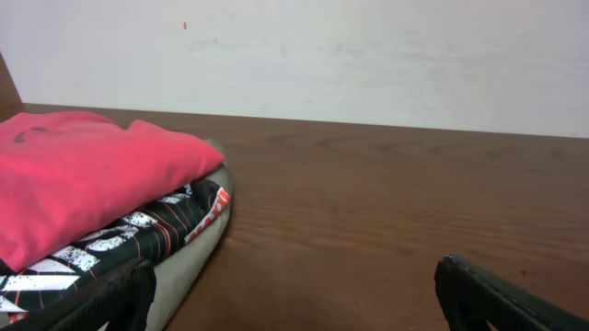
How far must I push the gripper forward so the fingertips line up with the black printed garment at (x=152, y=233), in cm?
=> 12.5
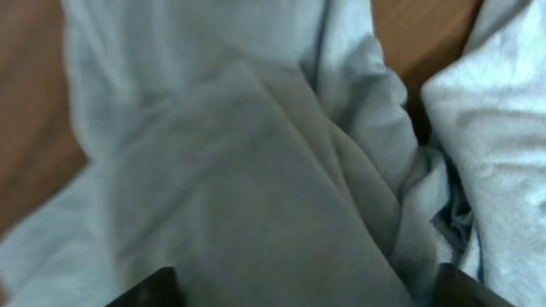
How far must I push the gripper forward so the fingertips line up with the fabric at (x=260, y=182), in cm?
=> 1.7
